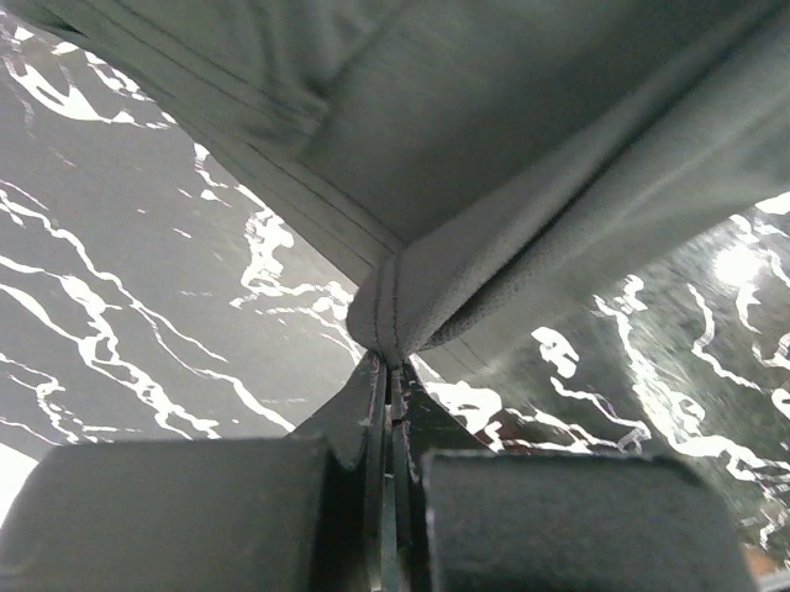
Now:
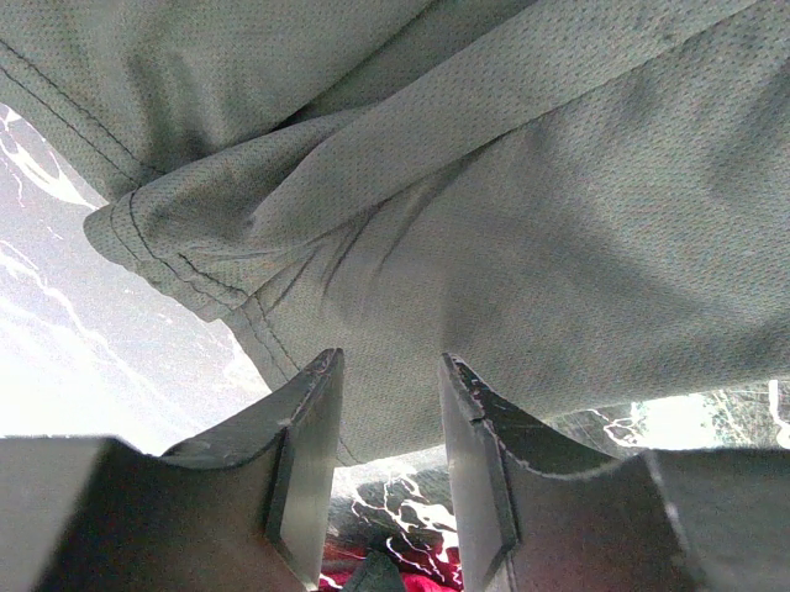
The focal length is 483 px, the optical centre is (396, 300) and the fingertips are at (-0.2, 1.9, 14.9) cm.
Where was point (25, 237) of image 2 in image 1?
[31, 172]
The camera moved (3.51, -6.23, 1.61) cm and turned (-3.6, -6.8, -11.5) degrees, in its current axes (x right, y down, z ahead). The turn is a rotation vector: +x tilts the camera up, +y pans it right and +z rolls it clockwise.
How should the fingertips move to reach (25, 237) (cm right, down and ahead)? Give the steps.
In image 1: (31, 172)
Lens distortion: small
Without the rotation = (31, 172) rotated by (3.6, 6.8, 11.5) degrees = (140, 88)
Parallax in y = 88 - 237 = -149 px
Pixels from centre = 88 - 300 = -212 px
Depth = (focal length * move down - pixels from centre * move ahead) / parallax = (483 * (-6.23) - (-212) * 1.61) / (-149) = (-3009.09 - (-341.32)) / (-149) = -2667.77 / (-149) = 17.9 cm
Right of the camera ≈ -14.0 cm
Down from the camera ≈ -2.4 cm
Offset = (right, down, depth) - fingertips = (-14.0, -2.4, 17.9) - (-0.2, 1.9, 14.9) = (-13.8, -4.3, 3.0) cm
Between the fingers? no
